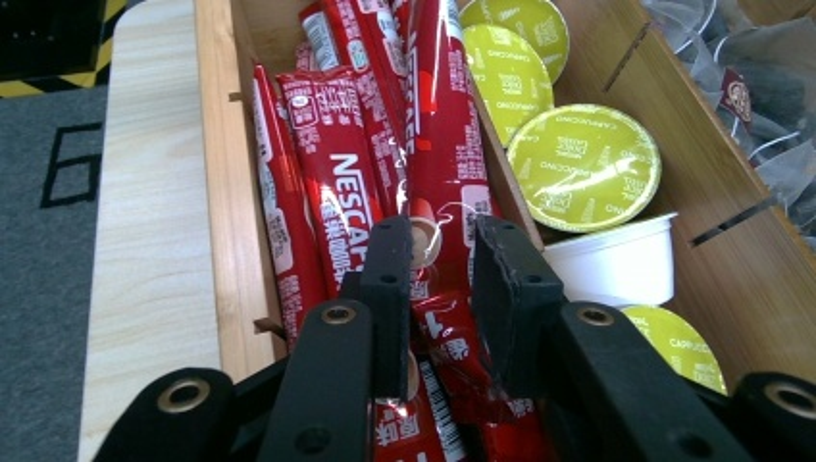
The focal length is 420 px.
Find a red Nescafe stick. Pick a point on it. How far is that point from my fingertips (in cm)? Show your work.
Where the fingertips would meet: pixel (443, 258), depth ≈ 11.4 cm
Red Nescafe stick: pixel (318, 91), depth ≈ 13.0 cm
Ahead = object depth - fingertip depth = 13.0 - 11.4 = 1.6 cm
Right of the fingertips ≈ -3.7 cm
Down from the fingertips ≈ -5.1 cm
Straight-line distance = √(ahead² + right² + down²) = √(1.6² + (-3.7)² + (-5.1)²) = 6.5 cm
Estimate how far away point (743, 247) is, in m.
0.124
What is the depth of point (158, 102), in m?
0.215
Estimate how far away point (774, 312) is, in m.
0.119
